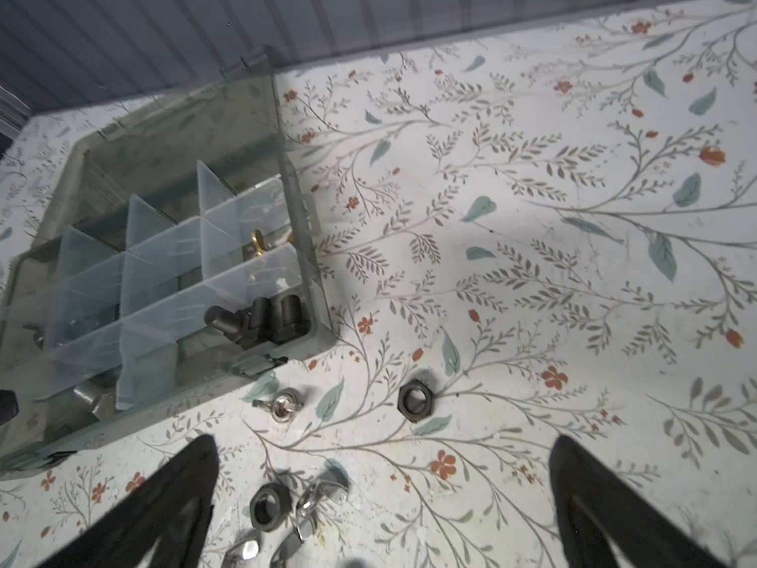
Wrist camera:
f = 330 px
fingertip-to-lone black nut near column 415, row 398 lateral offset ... Right 19 mm.
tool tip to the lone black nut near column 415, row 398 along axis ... 112 mm.
